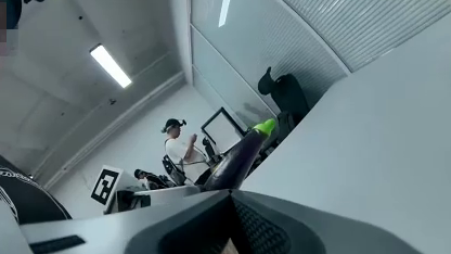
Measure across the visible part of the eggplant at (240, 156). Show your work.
Real size ≈ 3.5 cm
Edge pixels: (229, 149), (252, 164)
Apparent size = sqrt((252 - 229)^2 + (164 - 149)^2) = 27 px
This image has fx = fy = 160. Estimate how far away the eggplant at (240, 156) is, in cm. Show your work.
Distance from the camera = focal length * real size / apparent size = 160 * 3.5 / 27 = 20.7 cm
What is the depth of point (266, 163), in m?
0.836
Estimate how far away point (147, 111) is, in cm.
398.8
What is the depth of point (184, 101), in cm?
419.6
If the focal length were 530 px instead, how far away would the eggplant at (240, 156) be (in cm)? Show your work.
Distance from the camera = focal length * real size / apparent size = 530 * 3.5 / 27 = 68.7 cm
